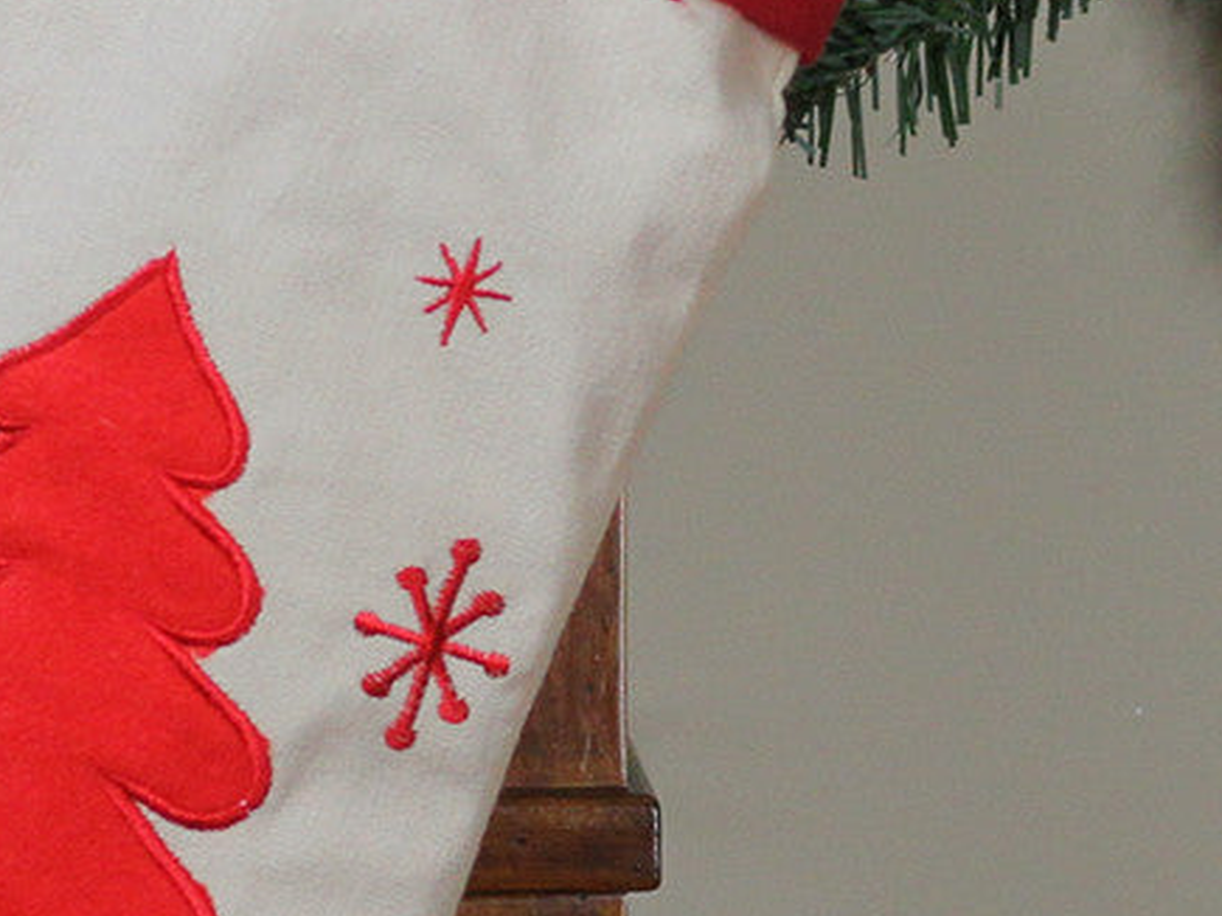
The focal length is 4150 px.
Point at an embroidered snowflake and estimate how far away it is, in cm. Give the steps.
Pixel: (431, 647)
Opposite edges: (394, 751), (467, 543)
Size in the image = sqrt((467 - 394)^2 + (751 - 543)^2) = 220 px
True size ≈ 3.2 cm
Distance from the camera = focal length * true size / size in the image = 4150 * 3.2 / 220 = 60.4 cm
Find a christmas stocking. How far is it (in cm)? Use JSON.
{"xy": [169, 495], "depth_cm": 58.8}
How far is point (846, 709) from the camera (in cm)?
88.7
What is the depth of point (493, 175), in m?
0.593
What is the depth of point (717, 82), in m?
0.602
